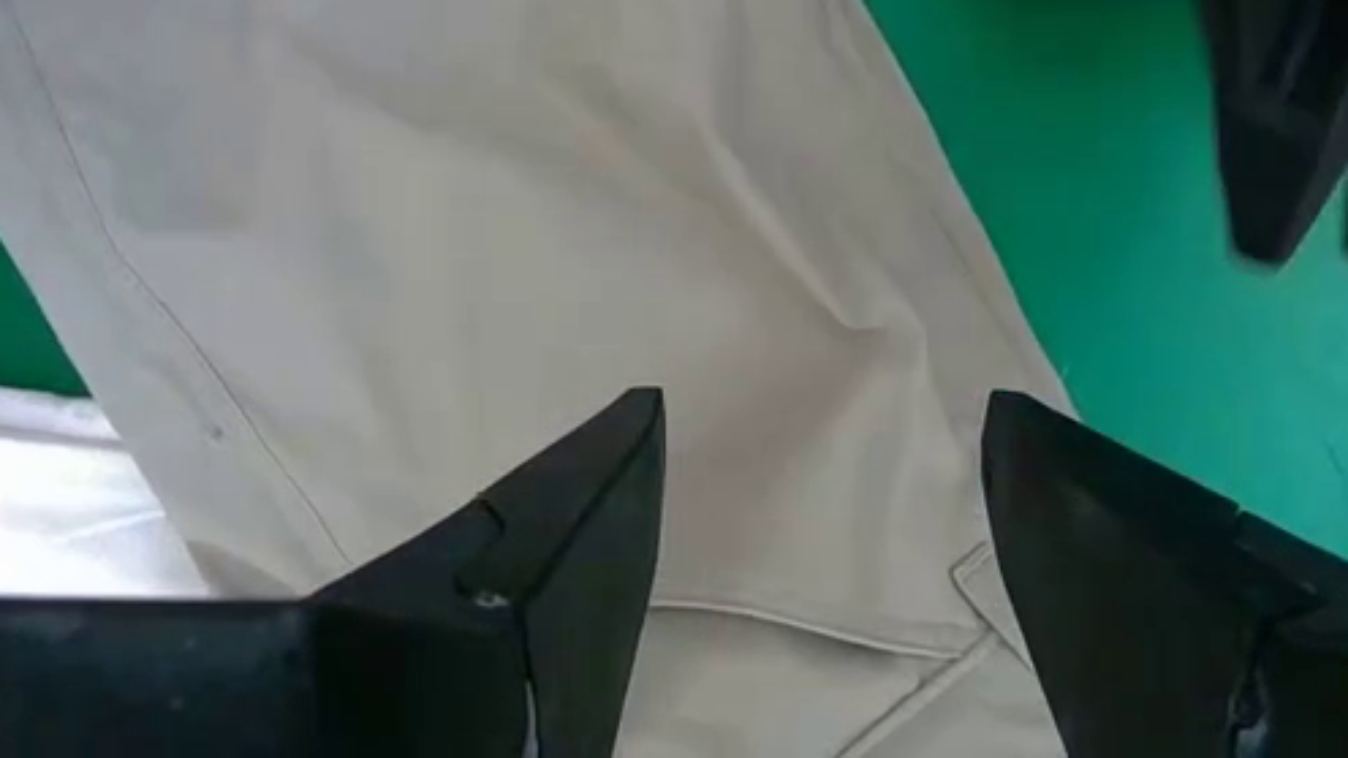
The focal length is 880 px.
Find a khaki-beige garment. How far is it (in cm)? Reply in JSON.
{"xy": [433, 129], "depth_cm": 28.1}
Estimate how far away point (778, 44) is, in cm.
29.7
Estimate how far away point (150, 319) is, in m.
0.262
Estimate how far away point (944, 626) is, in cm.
27.8
